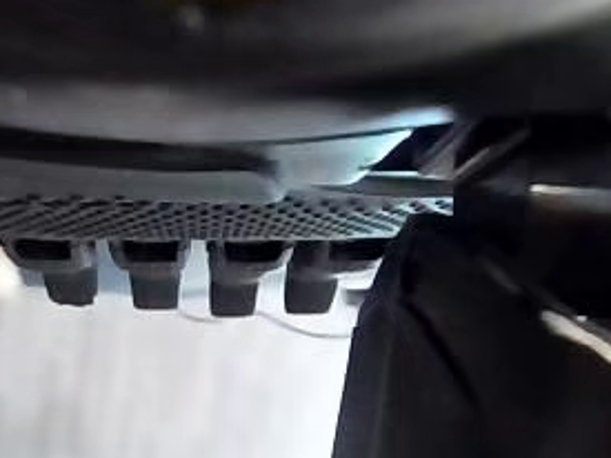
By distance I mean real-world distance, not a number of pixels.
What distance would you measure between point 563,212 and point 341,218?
32mm

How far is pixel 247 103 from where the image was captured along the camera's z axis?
4.9 cm

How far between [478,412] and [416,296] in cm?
1.3

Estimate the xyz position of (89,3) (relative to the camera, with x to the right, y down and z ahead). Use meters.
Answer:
(-0.014, -0.015, 0.045)

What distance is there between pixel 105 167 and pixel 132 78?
0.59 inches

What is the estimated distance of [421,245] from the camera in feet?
0.210

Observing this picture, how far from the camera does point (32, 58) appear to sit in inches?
1.82

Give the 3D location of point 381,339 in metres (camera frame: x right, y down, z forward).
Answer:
(0.007, 0.010, 0.063)

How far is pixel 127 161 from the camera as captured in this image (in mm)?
61

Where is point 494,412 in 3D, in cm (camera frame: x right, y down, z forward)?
(1.4, 1.3, 4.9)

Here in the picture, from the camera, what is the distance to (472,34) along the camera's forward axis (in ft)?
0.152

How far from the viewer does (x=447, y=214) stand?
0.225 ft

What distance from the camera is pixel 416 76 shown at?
0.048m

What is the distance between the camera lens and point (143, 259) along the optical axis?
0.111m

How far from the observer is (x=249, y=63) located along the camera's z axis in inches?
1.86

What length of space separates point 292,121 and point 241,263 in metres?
0.062

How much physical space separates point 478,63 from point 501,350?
19 millimetres
